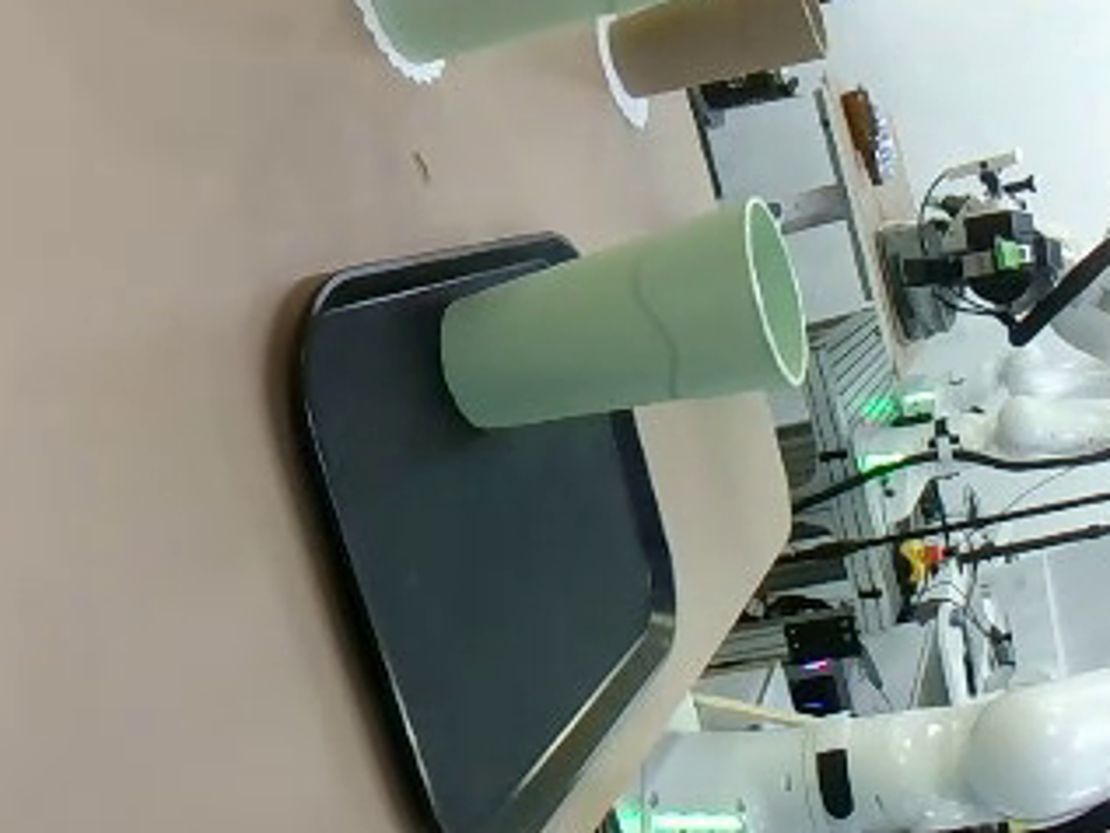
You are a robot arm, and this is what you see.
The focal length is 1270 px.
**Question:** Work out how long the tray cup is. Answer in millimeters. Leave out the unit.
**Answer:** 170

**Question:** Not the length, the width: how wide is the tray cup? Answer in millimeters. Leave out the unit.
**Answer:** 70

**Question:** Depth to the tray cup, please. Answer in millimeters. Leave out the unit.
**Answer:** 546

